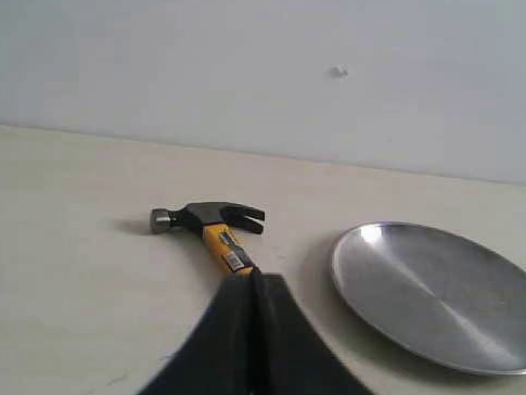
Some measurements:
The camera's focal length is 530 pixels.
The off-center distance of the plate at pixel (445, 297) from the gripper centerline is 174 mm right.
From where the picture was taken, the plate at pixel (445, 297) is about 484 mm away.
The TCP must translate sideways to align with the hammer at pixel (212, 223), by 38 mm left.
In the gripper's forward direction, the gap from the tips to the hammer at pixel (212, 223) measures 347 mm.
